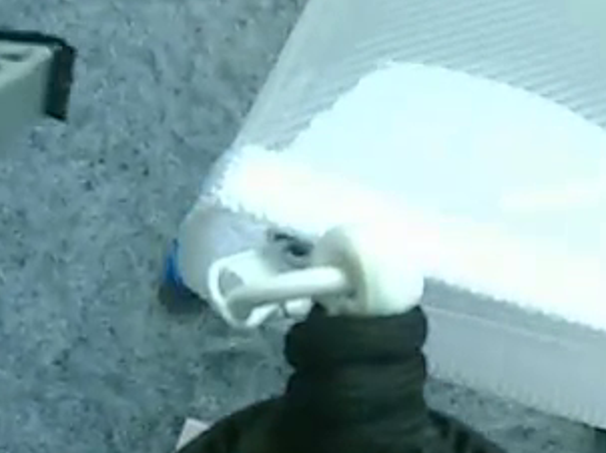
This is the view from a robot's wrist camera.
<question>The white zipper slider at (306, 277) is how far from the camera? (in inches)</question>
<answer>4.4 inches</answer>
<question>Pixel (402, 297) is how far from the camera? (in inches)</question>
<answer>4.3 inches</answer>
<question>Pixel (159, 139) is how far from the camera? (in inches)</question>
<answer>9.3 inches</answer>
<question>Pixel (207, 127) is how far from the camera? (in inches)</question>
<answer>9.3 inches</answer>
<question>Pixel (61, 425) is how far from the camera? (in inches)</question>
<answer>8.6 inches</answer>
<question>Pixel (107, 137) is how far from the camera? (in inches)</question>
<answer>9.4 inches</answer>
